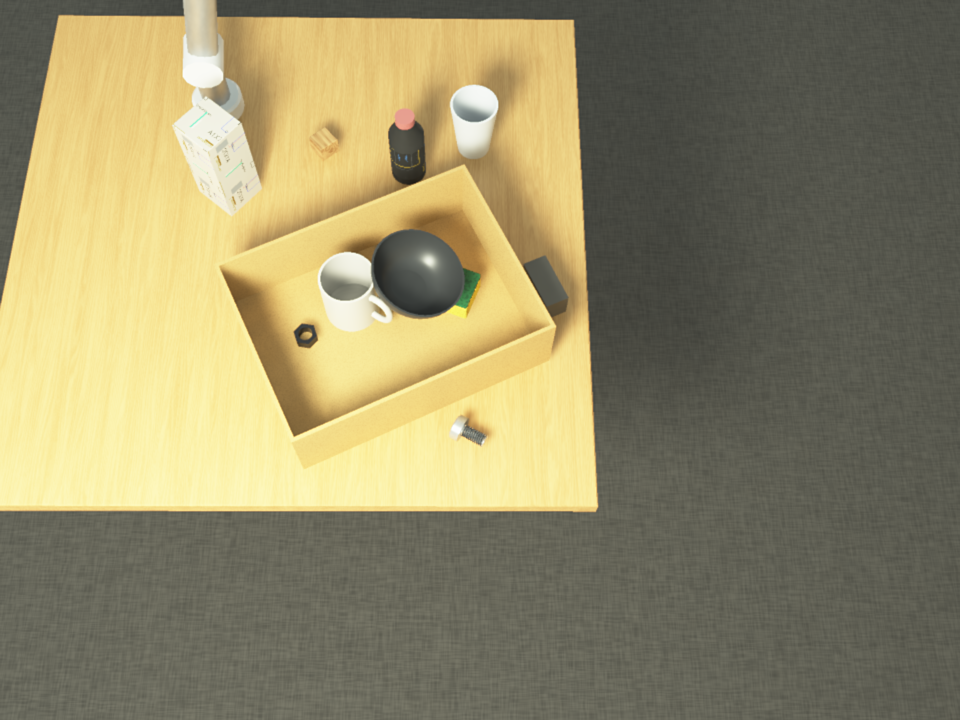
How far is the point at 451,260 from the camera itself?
1.56 metres

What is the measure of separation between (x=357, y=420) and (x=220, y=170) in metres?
0.45

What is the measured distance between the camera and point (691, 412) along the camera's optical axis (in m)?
2.54

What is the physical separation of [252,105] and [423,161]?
326 mm

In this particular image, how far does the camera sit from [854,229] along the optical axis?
9.018 feet

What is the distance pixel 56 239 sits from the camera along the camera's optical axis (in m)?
1.65

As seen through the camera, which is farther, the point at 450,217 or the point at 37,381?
the point at 450,217

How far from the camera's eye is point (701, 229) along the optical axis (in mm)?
2741

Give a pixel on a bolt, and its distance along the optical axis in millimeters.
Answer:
[466, 431], 1509 millimeters

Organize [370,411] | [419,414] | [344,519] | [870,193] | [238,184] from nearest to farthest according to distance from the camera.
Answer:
[370,411], [419,414], [238,184], [344,519], [870,193]

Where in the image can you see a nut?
[302,330]

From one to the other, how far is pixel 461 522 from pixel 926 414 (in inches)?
45.76

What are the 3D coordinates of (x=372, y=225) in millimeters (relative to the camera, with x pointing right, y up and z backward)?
(-165, 206, -1600)

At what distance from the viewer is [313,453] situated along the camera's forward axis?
57.93 inches

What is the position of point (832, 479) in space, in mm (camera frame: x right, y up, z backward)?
(835, -283, -2474)

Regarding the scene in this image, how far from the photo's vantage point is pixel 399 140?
1.60m

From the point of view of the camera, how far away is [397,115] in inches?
62.35

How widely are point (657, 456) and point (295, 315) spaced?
1.17m

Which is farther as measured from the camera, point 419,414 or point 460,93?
point 460,93
